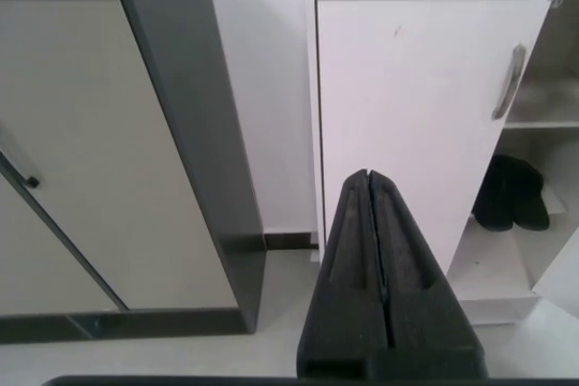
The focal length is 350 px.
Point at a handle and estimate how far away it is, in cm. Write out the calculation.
Pixel: (520, 52)
Edges: (499, 118), (523, 46)
Size in the image = √((523 - 499)² + (118 - 46)²) = 76 px
True size ≈ 8.2 cm
Depth = focal length × true size / size in the image = 350 × 8.2 / 76 = 37.8 cm
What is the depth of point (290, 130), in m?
0.70
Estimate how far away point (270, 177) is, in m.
0.78
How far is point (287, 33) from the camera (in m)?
0.57
